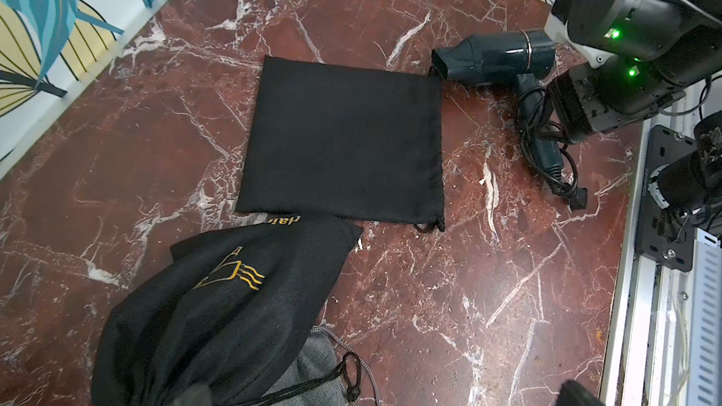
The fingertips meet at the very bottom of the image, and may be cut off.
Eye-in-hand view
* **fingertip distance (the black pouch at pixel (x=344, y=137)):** 0.389 m
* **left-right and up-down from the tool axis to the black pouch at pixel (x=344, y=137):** 0.051 m to the left, 0.054 m down
